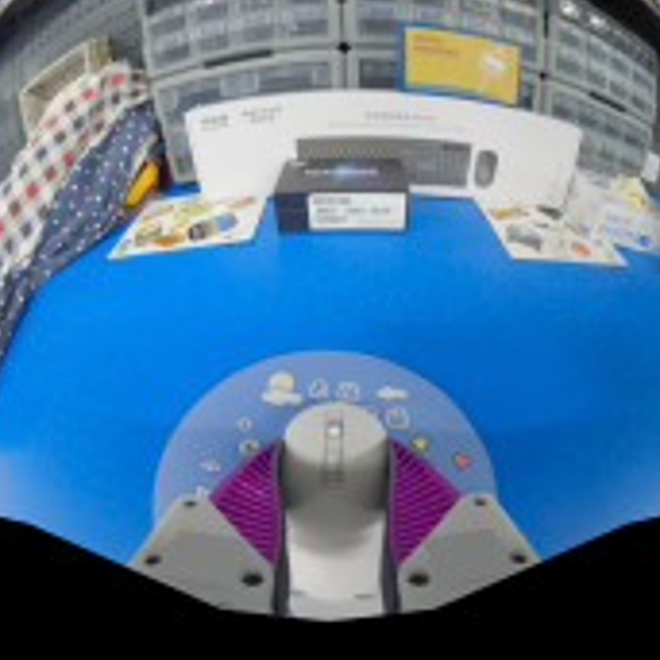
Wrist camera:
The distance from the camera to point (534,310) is 0.276 metres.
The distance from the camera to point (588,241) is 0.346 metres.
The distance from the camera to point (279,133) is 0.359 metres.
